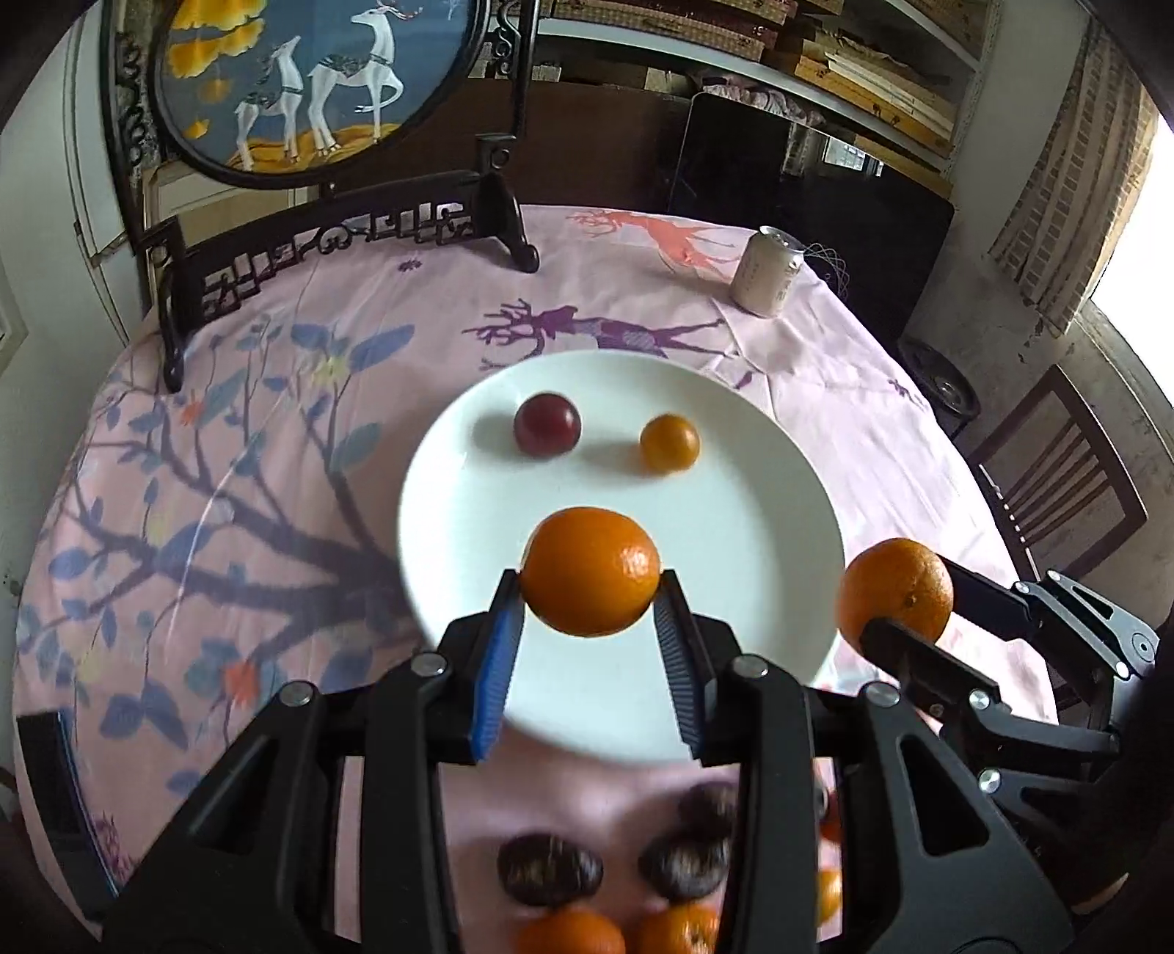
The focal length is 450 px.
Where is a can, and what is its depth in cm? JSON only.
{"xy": [767, 272], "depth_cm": 41.0}
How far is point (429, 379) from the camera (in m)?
0.307
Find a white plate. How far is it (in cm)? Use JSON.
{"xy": [770, 514], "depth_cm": 27.8}
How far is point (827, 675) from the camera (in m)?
0.222
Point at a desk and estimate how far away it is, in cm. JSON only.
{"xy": [219, 441], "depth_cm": 25.0}
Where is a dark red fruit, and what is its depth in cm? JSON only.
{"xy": [546, 424], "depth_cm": 25.7}
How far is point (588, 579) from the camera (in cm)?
10.3
